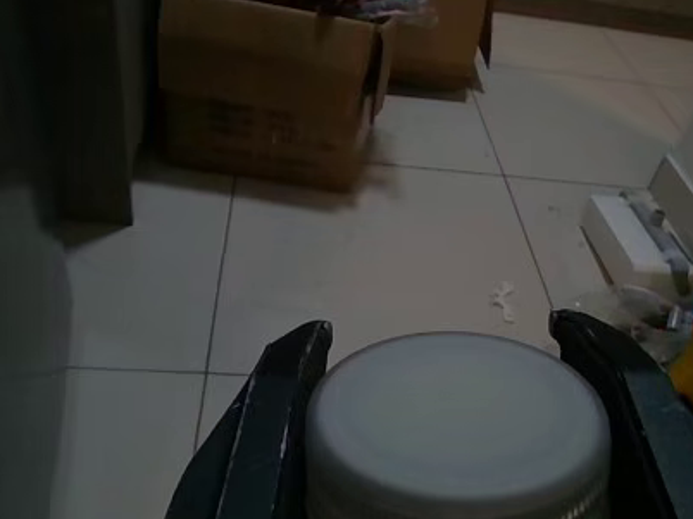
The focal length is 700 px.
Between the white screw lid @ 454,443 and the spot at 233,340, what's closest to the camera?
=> The white screw lid @ 454,443.
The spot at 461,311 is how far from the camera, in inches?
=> Approx. 47.0 inches.
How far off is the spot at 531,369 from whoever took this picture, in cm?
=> Approx. 8.6 centimetres.
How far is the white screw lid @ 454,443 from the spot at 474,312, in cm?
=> Approx. 114.0 centimetres.
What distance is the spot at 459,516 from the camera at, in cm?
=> Approx. 6.9 centimetres.
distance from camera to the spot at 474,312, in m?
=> Approx. 1.194 metres.
